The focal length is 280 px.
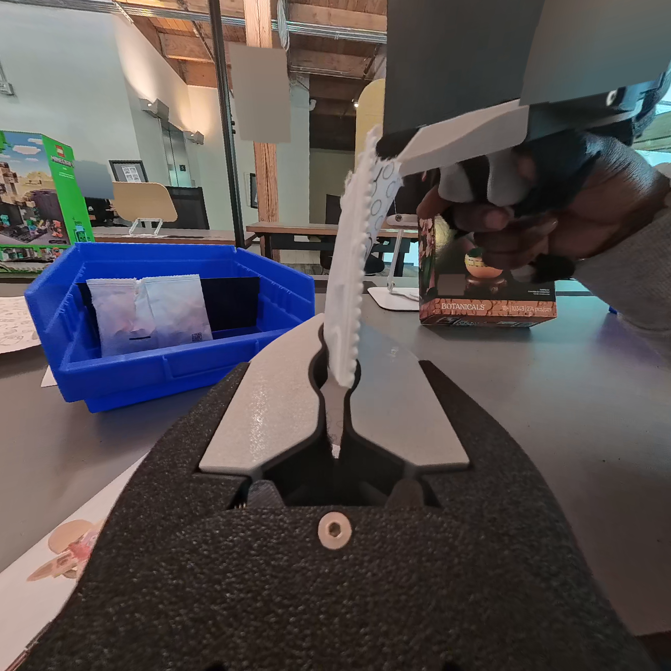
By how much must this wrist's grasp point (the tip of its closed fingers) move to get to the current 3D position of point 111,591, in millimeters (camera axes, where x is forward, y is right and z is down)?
(-98, -37, 51)

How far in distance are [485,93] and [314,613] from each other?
0.685m

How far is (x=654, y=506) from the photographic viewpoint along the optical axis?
0.182 m

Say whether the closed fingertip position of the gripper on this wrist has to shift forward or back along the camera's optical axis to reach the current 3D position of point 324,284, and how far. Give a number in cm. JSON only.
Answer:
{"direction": "forward", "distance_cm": 54.9}

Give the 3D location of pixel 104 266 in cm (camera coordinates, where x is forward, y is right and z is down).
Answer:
(40.2, -33.0, -9.8)

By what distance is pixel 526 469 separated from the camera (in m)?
0.063

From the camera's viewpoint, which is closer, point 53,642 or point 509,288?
point 53,642

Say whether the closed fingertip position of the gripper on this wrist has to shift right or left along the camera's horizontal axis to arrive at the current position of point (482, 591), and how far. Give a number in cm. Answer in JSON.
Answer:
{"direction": "right", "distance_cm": 2.2}

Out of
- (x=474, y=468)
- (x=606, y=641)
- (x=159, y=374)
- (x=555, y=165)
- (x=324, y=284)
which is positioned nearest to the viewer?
(x=606, y=641)

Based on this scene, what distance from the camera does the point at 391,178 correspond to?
113 mm

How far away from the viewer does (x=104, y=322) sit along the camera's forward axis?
0.927ft

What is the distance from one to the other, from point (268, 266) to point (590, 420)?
1.269 ft

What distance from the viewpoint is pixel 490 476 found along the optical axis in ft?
0.202

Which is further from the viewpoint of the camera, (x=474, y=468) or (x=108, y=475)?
(x=108, y=475)

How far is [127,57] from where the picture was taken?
3.638m

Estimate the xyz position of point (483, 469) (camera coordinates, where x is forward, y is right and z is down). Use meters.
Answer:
(0.063, 0.033, 0.030)

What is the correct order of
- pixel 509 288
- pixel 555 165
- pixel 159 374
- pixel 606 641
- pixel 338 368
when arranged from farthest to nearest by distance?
1. pixel 509 288
2. pixel 159 374
3. pixel 555 165
4. pixel 338 368
5. pixel 606 641

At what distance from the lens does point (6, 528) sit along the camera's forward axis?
0.151 metres

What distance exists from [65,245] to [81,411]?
59.4cm

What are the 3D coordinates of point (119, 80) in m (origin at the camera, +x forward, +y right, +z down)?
(3.569, -2.736, -3.236)

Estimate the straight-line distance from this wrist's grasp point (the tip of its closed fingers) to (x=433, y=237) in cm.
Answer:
35.0

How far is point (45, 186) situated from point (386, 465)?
0.861 meters

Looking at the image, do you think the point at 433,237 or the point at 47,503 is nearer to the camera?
the point at 47,503

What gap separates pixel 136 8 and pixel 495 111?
5469 mm

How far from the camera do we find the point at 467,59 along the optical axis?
47.4cm

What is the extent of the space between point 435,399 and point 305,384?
3.9 centimetres

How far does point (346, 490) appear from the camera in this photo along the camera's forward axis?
0.180 meters
